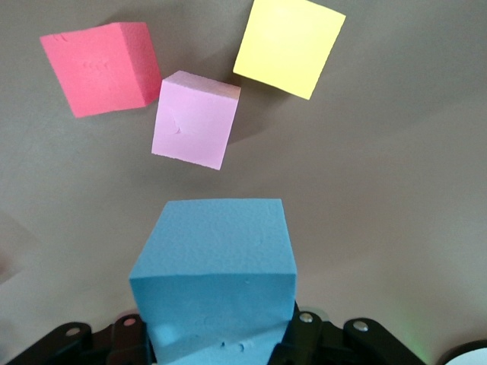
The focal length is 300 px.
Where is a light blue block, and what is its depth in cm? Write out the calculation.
Pixel: (211, 277)
Edges: (130, 282), (295, 282)
Apparent size = 295 − 130 = 165 px
True size ≈ 5.8 cm
Depth = focal length × true size / apparent size = 300 × 5.8 / 165 = 10.5 cm
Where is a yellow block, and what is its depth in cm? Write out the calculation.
Pixel: (290, 37)
Edges: (246, 27), (327, 57)
Apparent size = √((327 − 246)² + (57 − 27)²) = 86 px
True size ≈ 6.1 cm
Depth = focal length × true size / apparent size = 300 × 6.1 / 86 = 21.3 cm
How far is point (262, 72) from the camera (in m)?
0.217
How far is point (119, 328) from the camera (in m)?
0.108
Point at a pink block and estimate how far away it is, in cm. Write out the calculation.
Pixel: (105, 68)
Edges: (58, 77), (156, 59)
Apparent size = √((156 − 58)² + (77 − 59)²) = 100 px
True size ≈ 8.0 cm
Depth = focal length × true size / apparent size = 300 × 8.0 / 100 = 24.0 cm
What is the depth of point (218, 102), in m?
0.229
